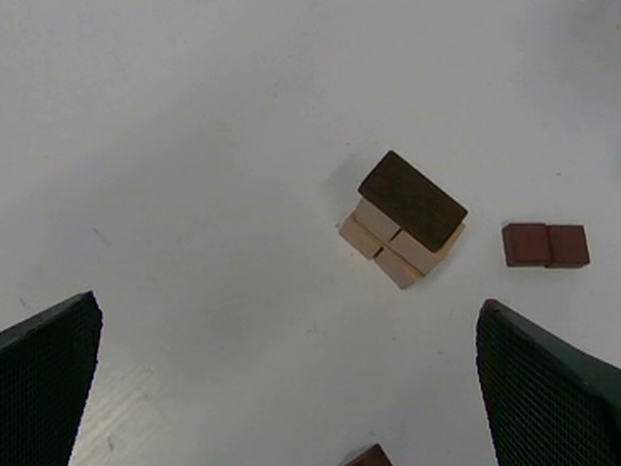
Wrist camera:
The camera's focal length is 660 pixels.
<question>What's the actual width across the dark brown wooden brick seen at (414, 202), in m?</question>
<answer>0.032m</answer>
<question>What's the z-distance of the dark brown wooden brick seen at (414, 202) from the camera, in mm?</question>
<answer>386mm</answer>
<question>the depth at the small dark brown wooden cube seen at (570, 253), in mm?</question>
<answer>476mm</answer>
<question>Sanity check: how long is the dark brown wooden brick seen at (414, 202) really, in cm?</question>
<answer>6.0cm</answer>
